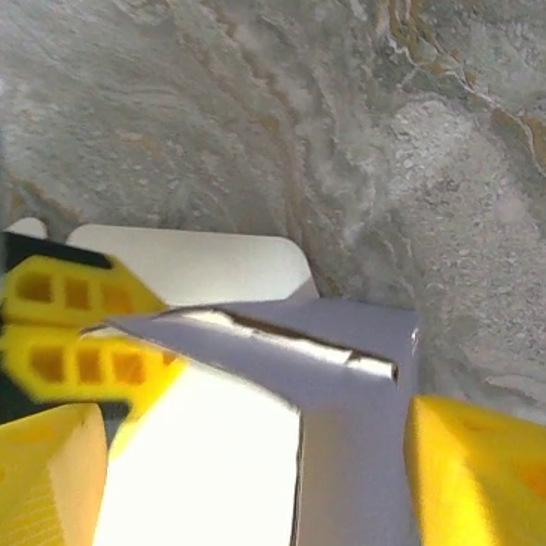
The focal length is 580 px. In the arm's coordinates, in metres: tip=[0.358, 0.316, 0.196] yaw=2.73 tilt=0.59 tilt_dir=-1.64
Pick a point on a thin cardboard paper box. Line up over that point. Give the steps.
Thin cardboard paper box: at (338, 357)
Spot straight below the gripper: (339, 326)
Error right in the picture ≈ 0.011 m
Error up in the picture ≈ 0.006 m, ignoring height (the point only appears below the landing spot because of the viewpoint)
Picture right, in the arm's axes = (cos(yaw), sin(yaw)) = (cos(2.73), sin(2.73)) = (-0.916, 0.400)
Picture up, in the arm's axes = (-sin(yaw), cos(yaw)) = (-0.400, -0.916)
Move = error right × picture right + error up × picture up = 0.011 × (-0.916, 0.400) + 0.006 × (-0.400, -0.916) = (-0.012, -0.001) m
Target = tip + move = (0.358, 0.316) + (-0.012, -0.001) = (0.346, 0.315) m
Length of the move = √((-0.012)² + (-0.001)²) = 0.012 m
Lined up before the move (within 0.02 m)? 0.012 < 0.02, so yes
